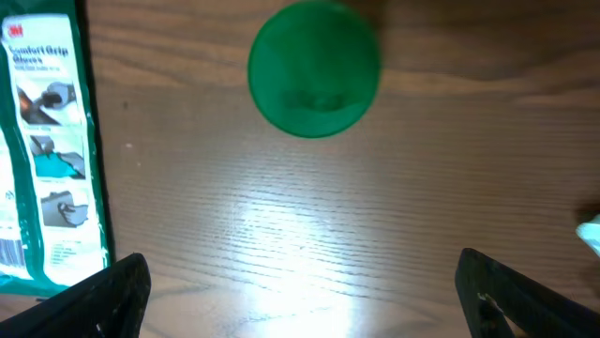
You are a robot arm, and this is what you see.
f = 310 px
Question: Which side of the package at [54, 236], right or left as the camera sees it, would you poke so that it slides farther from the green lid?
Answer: right

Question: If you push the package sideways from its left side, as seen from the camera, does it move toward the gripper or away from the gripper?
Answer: toward the gripper

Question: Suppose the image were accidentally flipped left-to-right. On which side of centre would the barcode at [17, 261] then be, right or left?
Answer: right

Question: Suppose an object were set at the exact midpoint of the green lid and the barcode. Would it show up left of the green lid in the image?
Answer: yes

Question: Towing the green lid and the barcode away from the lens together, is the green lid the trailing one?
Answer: yes

